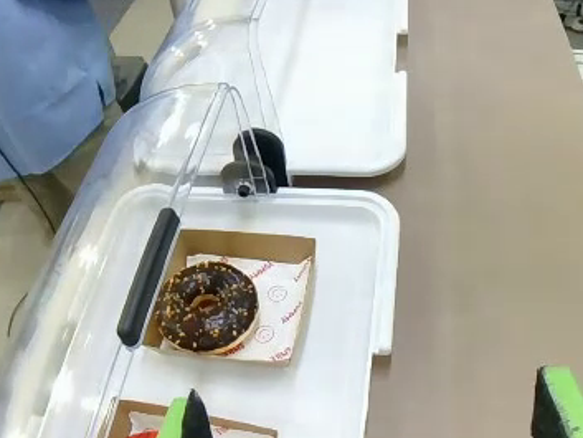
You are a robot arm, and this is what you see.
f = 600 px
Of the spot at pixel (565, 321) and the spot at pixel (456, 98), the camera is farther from the spot at pixel (456, 98).
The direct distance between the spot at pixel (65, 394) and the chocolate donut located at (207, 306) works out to 0.16 m.
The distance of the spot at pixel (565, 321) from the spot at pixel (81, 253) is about 0.43 m.
